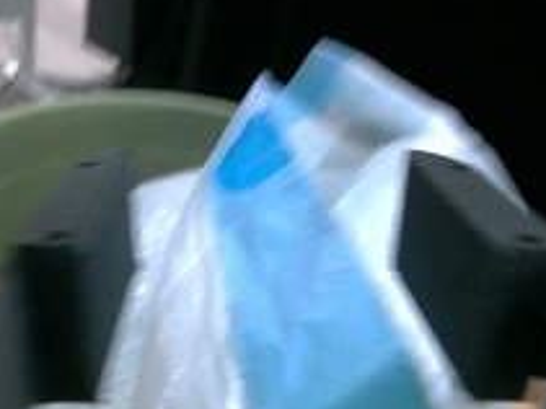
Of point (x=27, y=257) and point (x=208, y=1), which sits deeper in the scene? point (x=208, y=1)
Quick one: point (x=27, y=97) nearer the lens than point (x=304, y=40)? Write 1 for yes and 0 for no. 0
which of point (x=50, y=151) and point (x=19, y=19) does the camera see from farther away point (x=19, y=19)
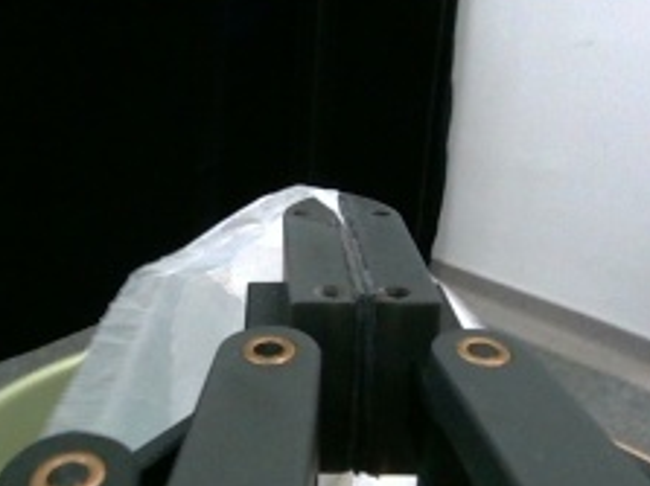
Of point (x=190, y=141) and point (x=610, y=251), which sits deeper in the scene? point (x=610, y=251)
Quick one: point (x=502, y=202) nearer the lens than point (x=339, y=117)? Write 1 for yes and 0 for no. 0
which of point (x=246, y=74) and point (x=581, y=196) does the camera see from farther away point (x=581, y=196)
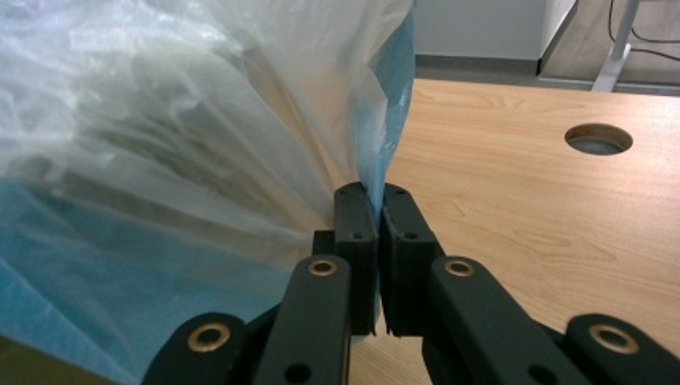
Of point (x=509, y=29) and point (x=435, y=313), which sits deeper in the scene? point (x=509, y=29)
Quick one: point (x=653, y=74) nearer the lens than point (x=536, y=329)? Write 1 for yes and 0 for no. 0
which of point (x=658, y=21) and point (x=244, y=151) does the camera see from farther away point (x=658, y=21)
